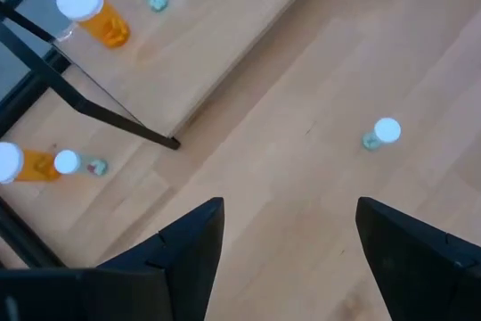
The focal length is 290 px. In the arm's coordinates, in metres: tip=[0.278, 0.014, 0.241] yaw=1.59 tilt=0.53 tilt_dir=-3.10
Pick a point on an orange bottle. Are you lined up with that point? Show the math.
Orange bottle: pixel (12, 163)
Going straight down, the gripper lands at: (275, 216)
Offset right in the picture ≈ -0.294 m
Offset up in the picture ≈ 0.058 m
Picture right, in the arm's axes = (cos(yaw), sin(yaw)) = (cos(1.59), sin(1.59)) = (-0.019, 1.000)
Picture up, in the arm's axes = (-sin(yaw), cos(yaw)) = (-1.000, -0.019)
Move = offset right * picture right + offset up * picture up = -0.294 * (-0.019, 1.000) + 0.058 * (-1.000, -0.019) = (-0.052, -0.295) m
Target = tip + move = (0.278, 0.014) + (-0.052, -0.295) = (0.226, -0.281) m
Distance to move = sqrt((-0.052)^2 + (-0.295)^2) = 0.300 m
Lined up (within 0.02 m)? 0.300 >= 0.02, so no
